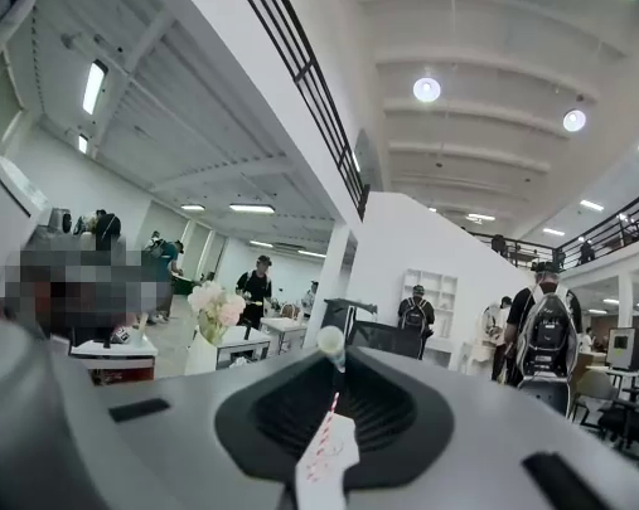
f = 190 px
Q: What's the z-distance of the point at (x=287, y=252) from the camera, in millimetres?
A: 7498mm
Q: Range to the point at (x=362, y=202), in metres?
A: 4.616m
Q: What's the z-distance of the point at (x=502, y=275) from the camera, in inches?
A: 115.0in
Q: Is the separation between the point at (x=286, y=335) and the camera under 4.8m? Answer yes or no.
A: yes
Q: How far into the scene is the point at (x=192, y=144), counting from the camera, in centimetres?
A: 253.8cm
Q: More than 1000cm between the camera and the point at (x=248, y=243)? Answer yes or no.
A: no
